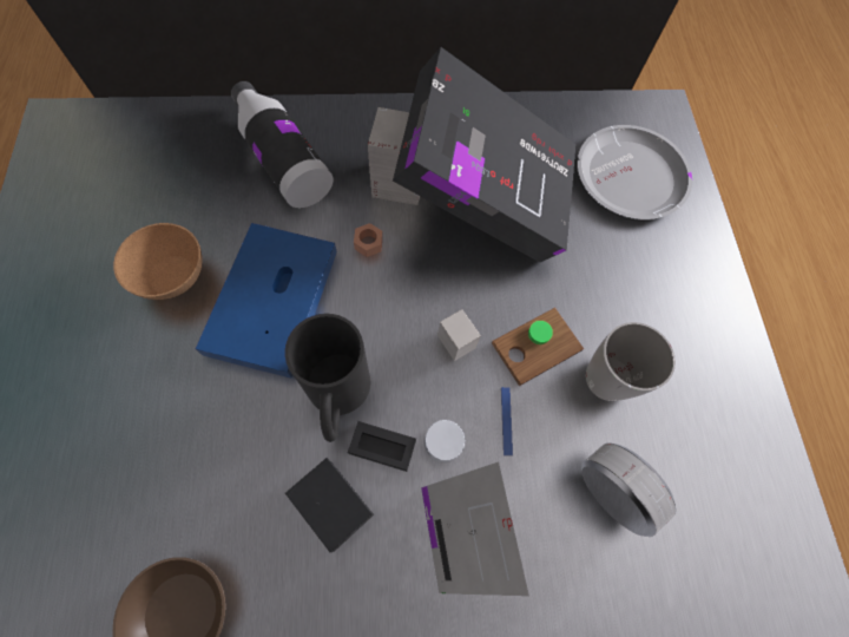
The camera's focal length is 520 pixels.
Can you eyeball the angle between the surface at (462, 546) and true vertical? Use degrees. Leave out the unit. 25
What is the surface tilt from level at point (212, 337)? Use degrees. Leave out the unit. 0
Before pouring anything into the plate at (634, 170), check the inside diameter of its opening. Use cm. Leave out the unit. 14
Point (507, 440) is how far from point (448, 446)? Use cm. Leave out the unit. 7
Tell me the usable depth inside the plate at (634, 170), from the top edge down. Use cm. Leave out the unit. 1
